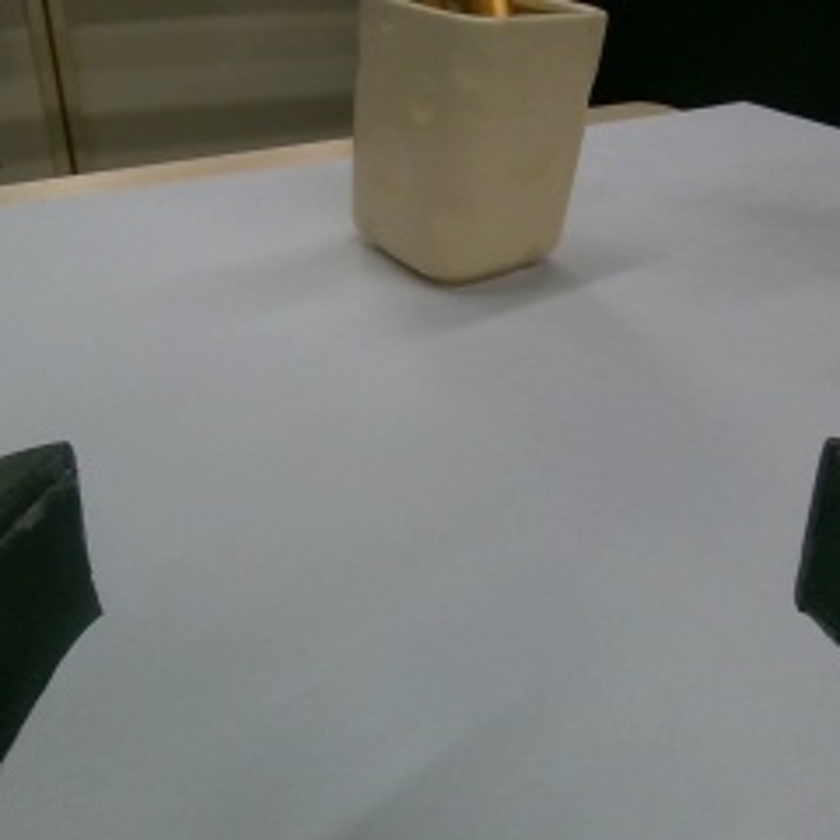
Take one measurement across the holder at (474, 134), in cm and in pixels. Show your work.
Real size ~ 9.6 cm
Opposite edges: (355, 141), (579, 141)
Size in the image = 579 - 355 = 224 px
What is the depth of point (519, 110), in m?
0.296
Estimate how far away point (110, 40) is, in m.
1.358
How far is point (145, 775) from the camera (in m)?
0.155
